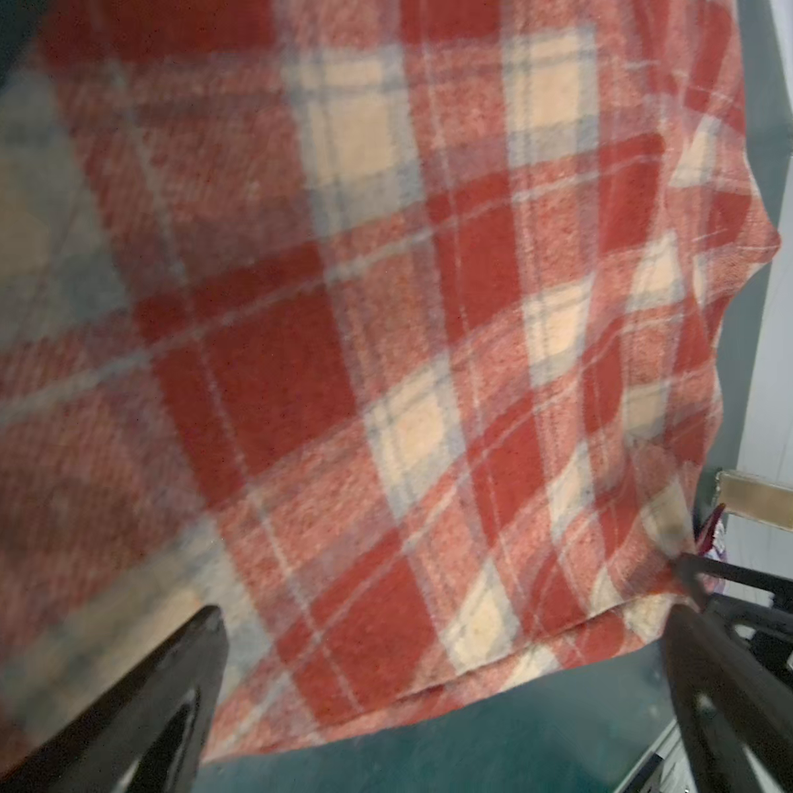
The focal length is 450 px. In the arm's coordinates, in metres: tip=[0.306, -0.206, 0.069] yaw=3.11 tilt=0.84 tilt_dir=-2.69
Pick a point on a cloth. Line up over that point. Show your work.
Cloth: pixel (284, 353)
Going straight down, the gripper lands at: (321, 562)
Error right in the picture ≈ -0.011 m
Error up in the picture ≈ 0.056 m
Picture right, in the arm's axes = (cos(yaw), sin(yaw)) = (cos(3.11), sin(3.11)) = (-1.000, 0.032)
Picture up, in the arm's axes = (-sin(yaw), cos(yaw)) = (-0.032, -1.000)
Move = error right · picture right + error up · picture up = -0.011 · (-1.000, 0.032) + 0.056 · (-0.032, -1.000) = (0.009, -0.056) m
New position = tip + move = (0.306, -0.206) + (0.009, -0.056) = (0.315, -0.262) m
Distance to move = √(0.009² + (-0.056)²) = 0.057 m
Lined up already (within 0.02 m)? 0.057 ≥ 0.02, so no
